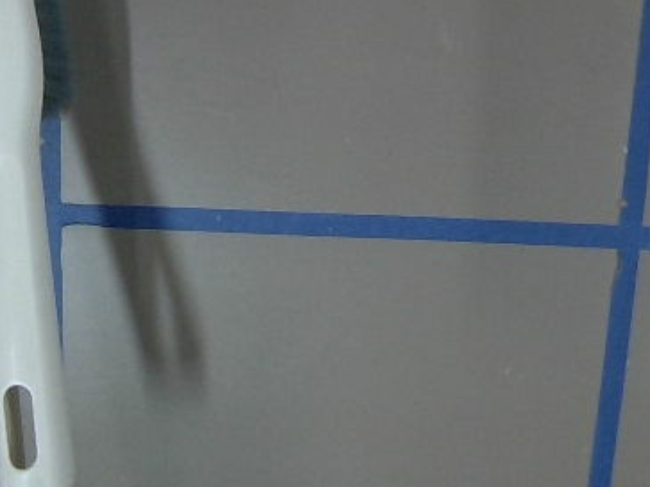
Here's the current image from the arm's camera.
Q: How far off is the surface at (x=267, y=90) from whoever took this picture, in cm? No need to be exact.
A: 34 centimeters
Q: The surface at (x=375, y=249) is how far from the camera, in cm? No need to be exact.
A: 35 centimeters
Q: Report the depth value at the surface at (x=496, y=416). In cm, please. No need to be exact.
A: 37 centimeters
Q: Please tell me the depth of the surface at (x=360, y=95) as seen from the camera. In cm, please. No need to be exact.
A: 34 centimeters
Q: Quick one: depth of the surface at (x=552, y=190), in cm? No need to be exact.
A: 35 centimeters
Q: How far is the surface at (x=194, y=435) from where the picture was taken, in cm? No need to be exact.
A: 37 centimeters
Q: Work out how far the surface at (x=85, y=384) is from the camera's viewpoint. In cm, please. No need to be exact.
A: 36 centimeters
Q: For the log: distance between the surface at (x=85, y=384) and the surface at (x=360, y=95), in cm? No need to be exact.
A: 17 centimeters
